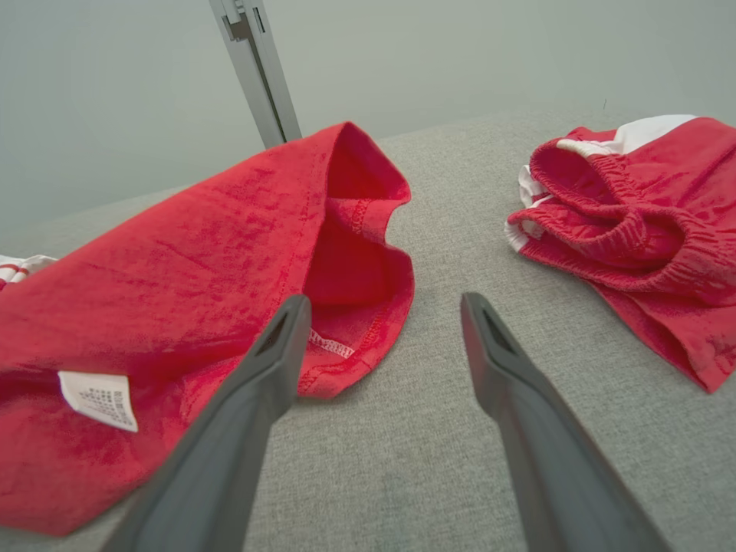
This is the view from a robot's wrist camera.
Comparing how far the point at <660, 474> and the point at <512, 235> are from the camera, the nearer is the point at <660, 474>.
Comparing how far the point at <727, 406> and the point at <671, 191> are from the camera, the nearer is the point at <727, 406>.
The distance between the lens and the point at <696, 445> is 14.7 centimeters.
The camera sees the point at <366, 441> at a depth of 16.9 centimeters.
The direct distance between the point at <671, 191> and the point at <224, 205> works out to 23.0 centimeters.
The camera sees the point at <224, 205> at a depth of 17.9 centimeters.
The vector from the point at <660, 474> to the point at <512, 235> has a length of 13.4 centimeters.
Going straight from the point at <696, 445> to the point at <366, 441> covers 13.5 centimeters.
